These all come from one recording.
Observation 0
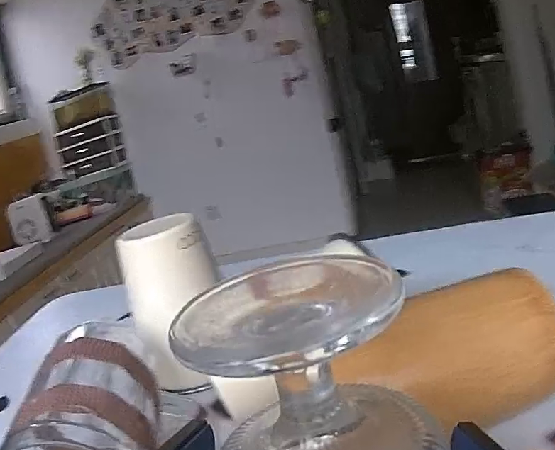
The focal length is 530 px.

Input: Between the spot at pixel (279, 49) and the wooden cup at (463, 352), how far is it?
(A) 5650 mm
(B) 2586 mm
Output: B
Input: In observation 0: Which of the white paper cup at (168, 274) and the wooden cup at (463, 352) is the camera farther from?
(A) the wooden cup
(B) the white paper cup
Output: B
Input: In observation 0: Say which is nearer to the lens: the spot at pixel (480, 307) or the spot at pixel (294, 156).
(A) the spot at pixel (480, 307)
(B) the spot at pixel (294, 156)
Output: A
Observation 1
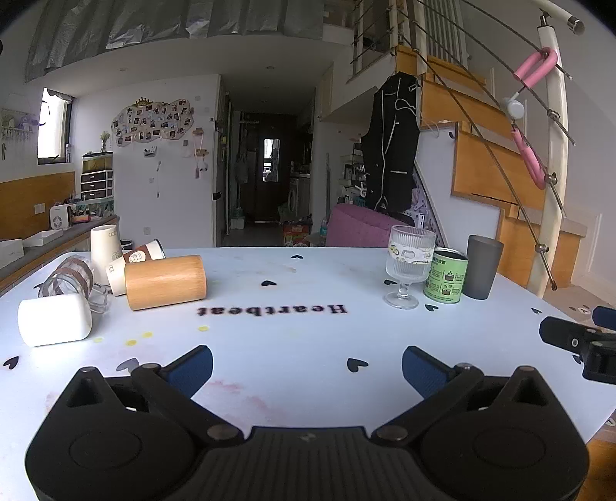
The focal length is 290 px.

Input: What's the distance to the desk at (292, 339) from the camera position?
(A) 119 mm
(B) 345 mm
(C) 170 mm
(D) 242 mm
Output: B
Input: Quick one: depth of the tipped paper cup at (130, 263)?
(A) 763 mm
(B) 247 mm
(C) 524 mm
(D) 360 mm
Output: D
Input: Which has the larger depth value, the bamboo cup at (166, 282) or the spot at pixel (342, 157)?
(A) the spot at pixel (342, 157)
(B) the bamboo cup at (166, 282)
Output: A
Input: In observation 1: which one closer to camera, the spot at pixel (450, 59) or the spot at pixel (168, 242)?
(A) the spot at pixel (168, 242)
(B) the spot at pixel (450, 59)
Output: B
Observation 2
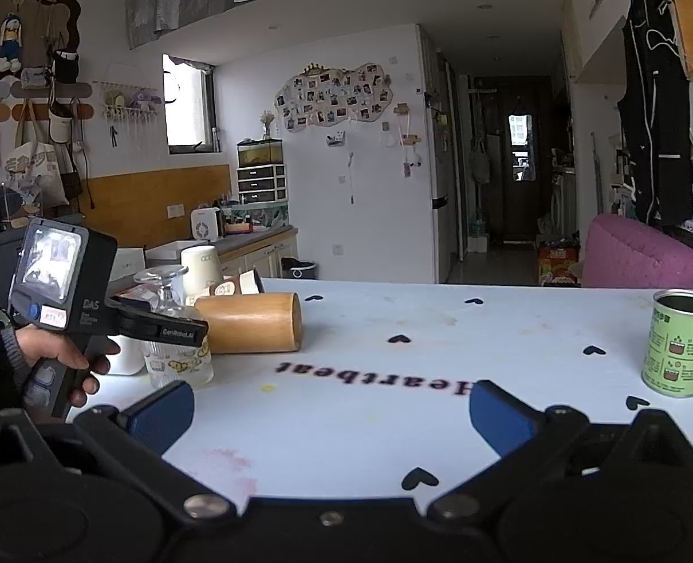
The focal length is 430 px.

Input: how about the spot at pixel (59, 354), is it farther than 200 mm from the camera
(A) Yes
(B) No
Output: A
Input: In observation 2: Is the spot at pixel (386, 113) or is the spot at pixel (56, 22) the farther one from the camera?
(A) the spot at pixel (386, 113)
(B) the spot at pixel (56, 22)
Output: A
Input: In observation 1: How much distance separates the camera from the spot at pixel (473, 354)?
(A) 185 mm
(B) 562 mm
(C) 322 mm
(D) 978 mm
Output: C
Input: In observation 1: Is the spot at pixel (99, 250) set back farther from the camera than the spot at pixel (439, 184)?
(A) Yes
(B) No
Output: B
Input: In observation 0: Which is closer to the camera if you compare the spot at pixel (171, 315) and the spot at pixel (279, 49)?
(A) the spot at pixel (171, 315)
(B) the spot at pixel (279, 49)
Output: A
